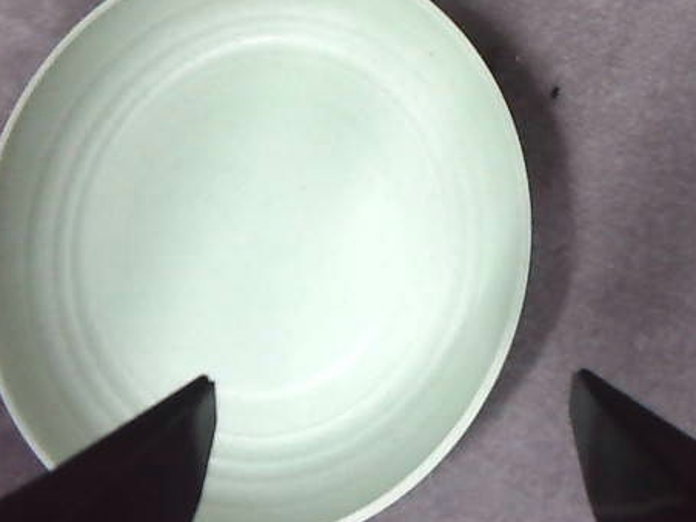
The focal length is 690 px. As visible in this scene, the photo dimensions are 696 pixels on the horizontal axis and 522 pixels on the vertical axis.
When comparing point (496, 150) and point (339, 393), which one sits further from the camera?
point (339, 393)

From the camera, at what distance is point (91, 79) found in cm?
26.3

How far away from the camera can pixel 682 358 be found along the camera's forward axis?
0.683 feet

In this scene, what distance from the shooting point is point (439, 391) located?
0.218 metres

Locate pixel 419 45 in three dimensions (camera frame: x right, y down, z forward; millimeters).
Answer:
(24, -72, 228)

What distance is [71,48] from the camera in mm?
257

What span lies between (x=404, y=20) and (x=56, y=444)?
186 millimetres

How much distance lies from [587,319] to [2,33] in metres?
0.267

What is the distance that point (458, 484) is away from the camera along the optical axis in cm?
22.6

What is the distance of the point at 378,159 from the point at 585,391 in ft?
0.480

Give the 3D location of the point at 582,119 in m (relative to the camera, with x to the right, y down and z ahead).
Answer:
(0.078, -0.047, 0.225)

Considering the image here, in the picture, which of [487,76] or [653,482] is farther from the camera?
[487,76]

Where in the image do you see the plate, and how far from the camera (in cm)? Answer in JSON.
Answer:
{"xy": [259, 170], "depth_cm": 25.8}

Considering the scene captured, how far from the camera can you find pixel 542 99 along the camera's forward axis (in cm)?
23.0

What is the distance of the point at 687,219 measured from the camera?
0.211 m

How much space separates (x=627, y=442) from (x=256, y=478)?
0.167m

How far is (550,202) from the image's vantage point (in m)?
0.226
